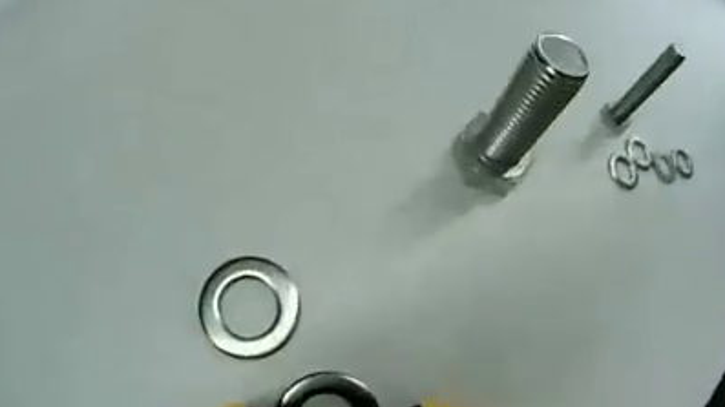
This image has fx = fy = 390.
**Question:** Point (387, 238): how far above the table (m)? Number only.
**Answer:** 0.000

